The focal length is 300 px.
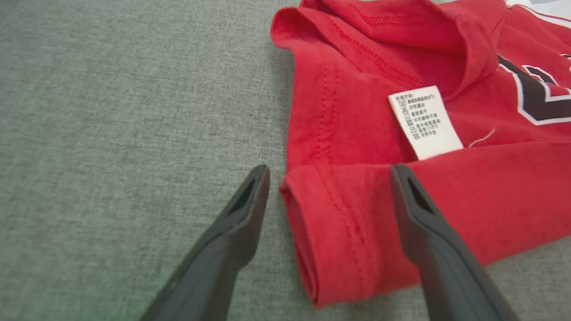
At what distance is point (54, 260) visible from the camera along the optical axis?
0.092 meters

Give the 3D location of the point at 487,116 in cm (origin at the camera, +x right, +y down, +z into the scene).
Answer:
(11.3, -2.5, 15.6)

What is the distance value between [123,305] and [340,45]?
0.441 ft

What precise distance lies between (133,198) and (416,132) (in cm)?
11.1

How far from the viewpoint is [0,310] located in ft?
0.274

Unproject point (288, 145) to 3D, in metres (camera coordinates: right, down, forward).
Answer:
(0.001, -0.006, 0.119)

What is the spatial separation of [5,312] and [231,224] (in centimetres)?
6.4

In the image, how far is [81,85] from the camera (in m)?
0.129

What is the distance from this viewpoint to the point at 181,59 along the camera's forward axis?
0.147 metres

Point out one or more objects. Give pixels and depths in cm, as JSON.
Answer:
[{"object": "white care label", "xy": [425, 121], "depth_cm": 12.8}, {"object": "red hem", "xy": [326, 227], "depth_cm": 9.6}]

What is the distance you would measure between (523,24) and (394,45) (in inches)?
7.44

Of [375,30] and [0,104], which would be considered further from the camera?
[375,30]

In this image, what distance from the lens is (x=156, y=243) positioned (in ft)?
0.320

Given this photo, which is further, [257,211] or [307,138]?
[307,138]

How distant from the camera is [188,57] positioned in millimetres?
148

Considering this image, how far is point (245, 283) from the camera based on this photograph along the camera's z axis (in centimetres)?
9.4

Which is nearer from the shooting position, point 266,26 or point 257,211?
point 257,211

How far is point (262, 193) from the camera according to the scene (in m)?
0.096
